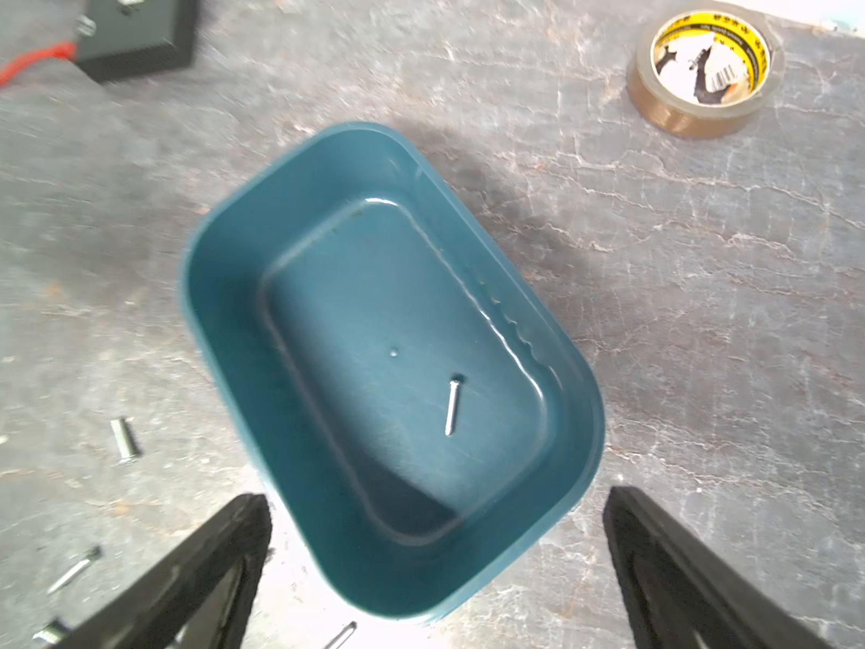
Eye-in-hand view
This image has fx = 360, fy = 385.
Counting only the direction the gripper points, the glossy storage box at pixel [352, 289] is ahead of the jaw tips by 191 millimeters.
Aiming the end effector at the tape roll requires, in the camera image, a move up.
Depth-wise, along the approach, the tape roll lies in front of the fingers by 260 millimeters.
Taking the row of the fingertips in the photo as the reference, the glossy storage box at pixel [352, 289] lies above it.
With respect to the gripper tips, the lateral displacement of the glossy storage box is 66 millimeters left.
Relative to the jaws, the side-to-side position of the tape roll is 200 millimeters right.
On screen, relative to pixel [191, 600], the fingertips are higher.
